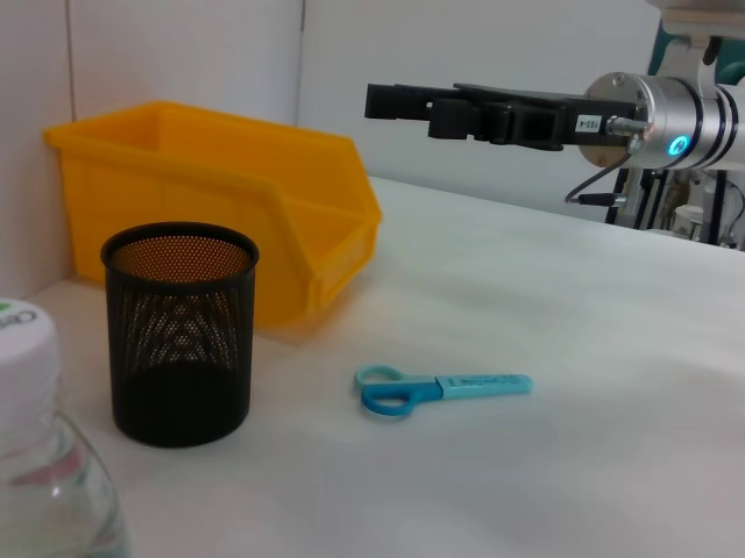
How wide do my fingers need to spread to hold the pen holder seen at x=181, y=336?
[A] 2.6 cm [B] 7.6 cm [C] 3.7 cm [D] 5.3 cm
B
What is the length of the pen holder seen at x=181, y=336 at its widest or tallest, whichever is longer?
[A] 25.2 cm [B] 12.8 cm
B
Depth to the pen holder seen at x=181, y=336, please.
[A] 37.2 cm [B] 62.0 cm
A
